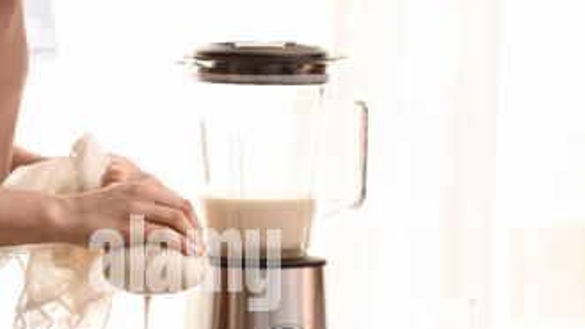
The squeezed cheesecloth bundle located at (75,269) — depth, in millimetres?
1856
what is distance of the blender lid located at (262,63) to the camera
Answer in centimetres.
200.1
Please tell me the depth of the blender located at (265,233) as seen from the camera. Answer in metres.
2.040
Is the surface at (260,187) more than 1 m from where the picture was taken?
Yes
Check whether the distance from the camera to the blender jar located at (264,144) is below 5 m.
Yes
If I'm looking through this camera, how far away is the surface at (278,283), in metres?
1.963
